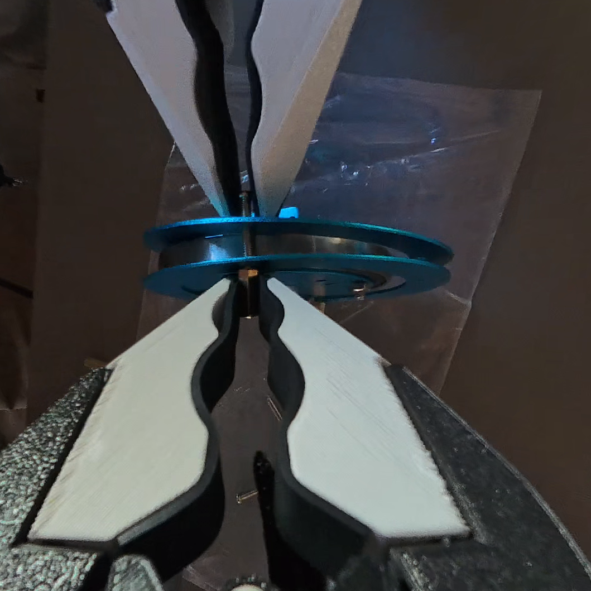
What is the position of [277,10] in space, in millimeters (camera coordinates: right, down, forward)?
(-5, -65, 108)

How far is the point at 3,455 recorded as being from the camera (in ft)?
0.23

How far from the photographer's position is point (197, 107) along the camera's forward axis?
4.73 inches

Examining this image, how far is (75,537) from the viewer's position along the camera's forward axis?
0.06m

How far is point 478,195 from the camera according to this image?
0.758 ft

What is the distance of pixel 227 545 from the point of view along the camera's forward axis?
266 mm

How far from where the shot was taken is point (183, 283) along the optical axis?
0.16m

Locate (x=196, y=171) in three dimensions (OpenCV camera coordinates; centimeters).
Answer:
(-3.1, -3.6, 13.5)

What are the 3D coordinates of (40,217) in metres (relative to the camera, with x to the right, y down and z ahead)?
(-0.159, -0.047, 0.265)

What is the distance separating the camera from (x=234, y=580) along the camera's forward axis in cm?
26.6

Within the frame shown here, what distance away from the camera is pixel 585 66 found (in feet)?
0.72

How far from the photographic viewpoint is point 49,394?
0.907ft
